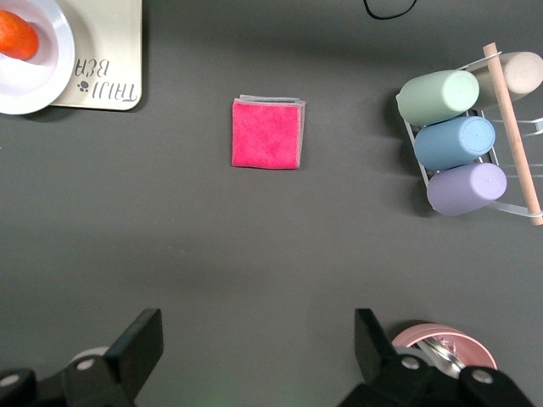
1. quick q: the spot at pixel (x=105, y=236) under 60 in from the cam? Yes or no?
Yes.
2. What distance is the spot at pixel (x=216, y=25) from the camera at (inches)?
22.2
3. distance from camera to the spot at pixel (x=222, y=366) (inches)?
26.0
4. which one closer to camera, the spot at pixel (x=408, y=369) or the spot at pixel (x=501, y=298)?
spot at pixel (x=408, y=369)
